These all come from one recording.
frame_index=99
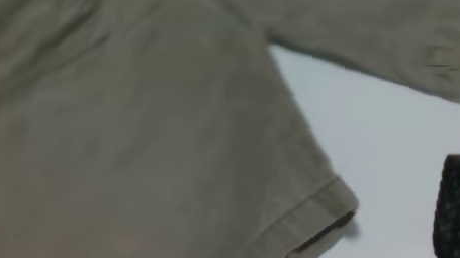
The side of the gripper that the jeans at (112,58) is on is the left.
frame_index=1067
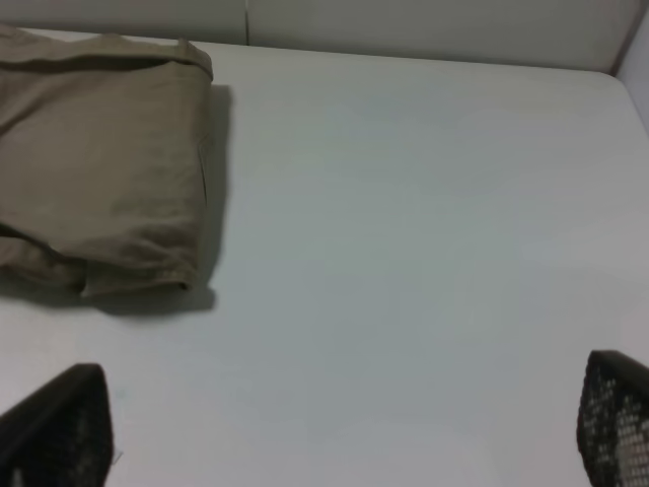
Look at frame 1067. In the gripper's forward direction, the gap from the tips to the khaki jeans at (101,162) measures 37.2 centimetres.
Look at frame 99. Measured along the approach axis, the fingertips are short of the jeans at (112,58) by 26.9 centimetres.
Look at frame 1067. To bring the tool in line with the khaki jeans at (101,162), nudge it left.
